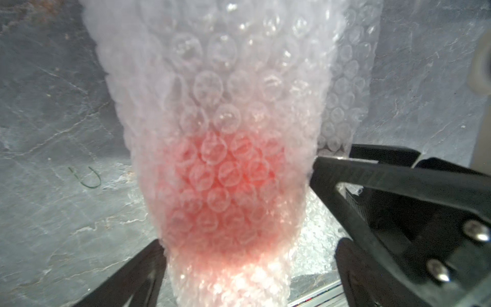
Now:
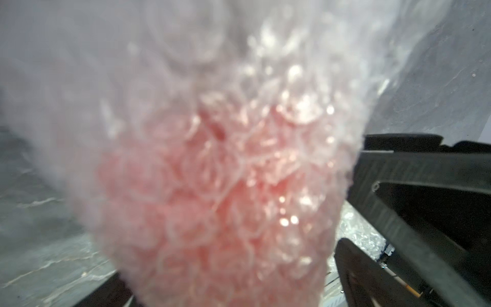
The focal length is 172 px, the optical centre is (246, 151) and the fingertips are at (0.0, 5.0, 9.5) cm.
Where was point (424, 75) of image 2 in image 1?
[407, 132]
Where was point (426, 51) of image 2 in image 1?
[406, 115]
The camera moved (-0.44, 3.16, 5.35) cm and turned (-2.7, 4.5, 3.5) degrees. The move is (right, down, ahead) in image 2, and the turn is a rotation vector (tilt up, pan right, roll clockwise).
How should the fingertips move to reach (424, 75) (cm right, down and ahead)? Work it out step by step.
In image 1: (407, 132)
Lens distortion: small
Without the rotation = (407, 132) rotated by (2.7, -4.5, -3.5) degrees = (383, 116)
Disparity in x = 383 − 424 = -41 px
Pixels from centre = 383 − 246 = 137 px
Depth = (focal length × move right − pixels from centre × move ahead) ÷ disparity = (172 × (-0.44) − 137 × 5.35) ÷ (-41) = (-75.68 − 732.95) ÷ (-41) = -808.63 ÷ (-41) = 19.7 cm
Right of the camera ≈ 20.5 cm
Down from the camera ≈ -8.1 cm
From the fingertips = (right, down, depth) − fingertips = (20.5, -8.1, 19.7) − (0.0, 5.0, 9.5) = (20.5, -13.1, 10.2) cm
Between the fingers? no
